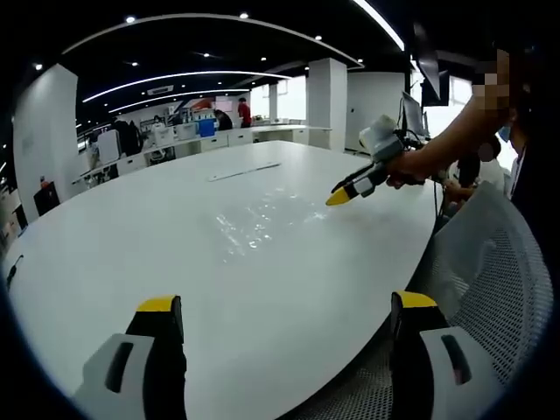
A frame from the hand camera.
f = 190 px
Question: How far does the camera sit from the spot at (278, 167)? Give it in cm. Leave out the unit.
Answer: 71.2

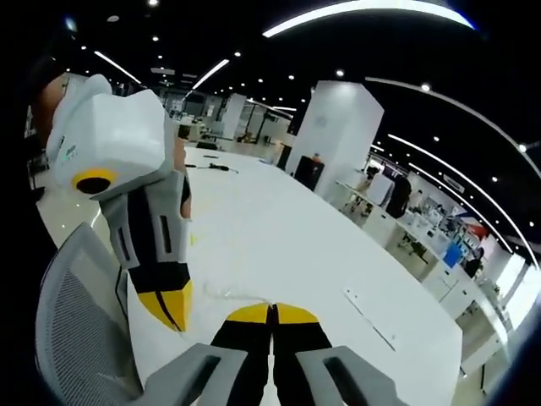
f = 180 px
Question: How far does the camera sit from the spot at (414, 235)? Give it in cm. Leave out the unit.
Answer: 164.2

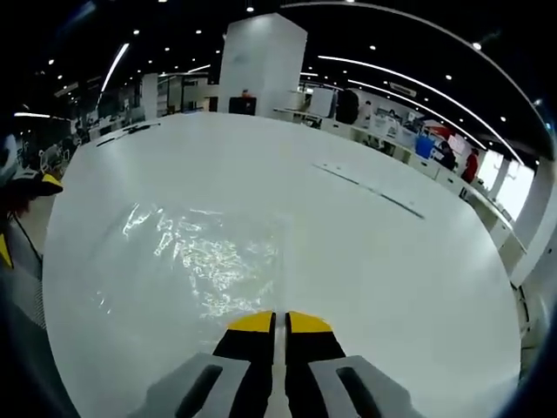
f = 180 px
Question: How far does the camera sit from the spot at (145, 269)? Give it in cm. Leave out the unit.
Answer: 15.0

